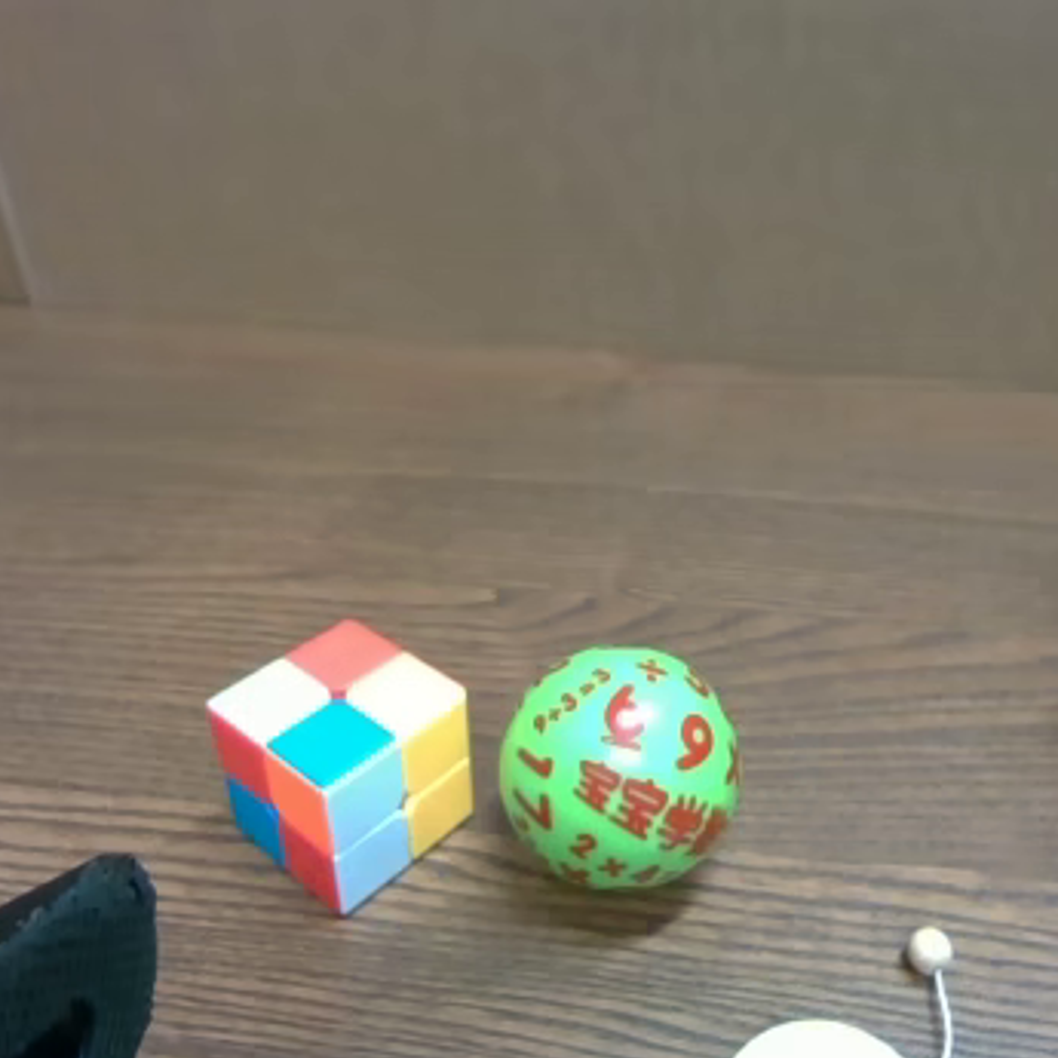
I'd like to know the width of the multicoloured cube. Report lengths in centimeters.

7.0 centimeters

